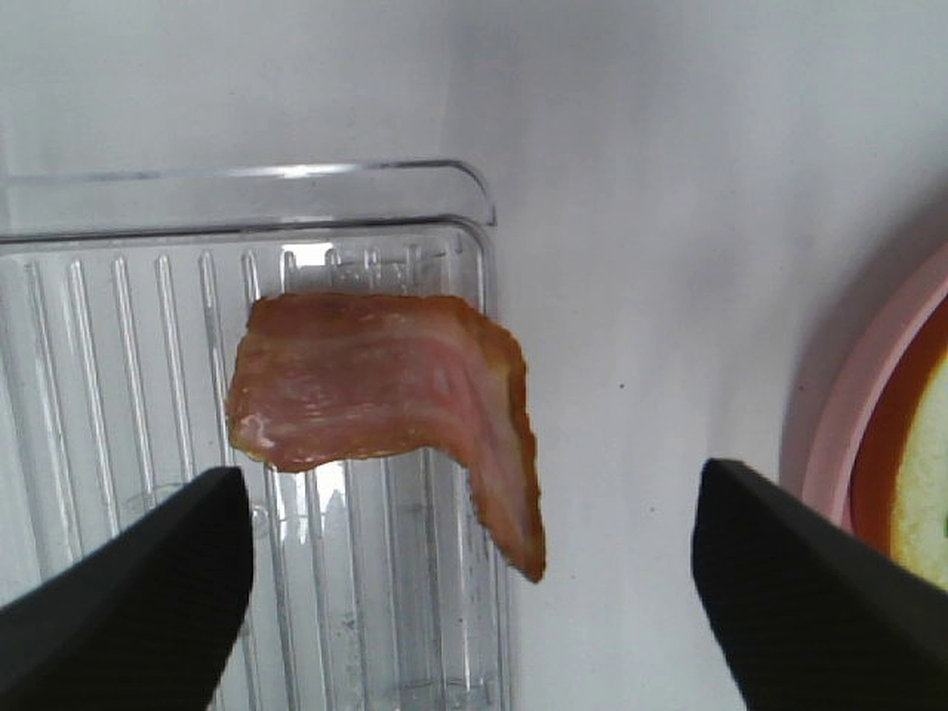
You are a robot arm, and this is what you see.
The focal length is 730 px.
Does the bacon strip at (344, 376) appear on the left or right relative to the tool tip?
Left, I think.
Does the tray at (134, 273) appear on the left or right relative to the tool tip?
Left, I think.
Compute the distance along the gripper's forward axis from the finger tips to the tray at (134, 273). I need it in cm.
Roughly 8.6cm.
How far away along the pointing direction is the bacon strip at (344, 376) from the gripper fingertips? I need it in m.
Still 0.075m.
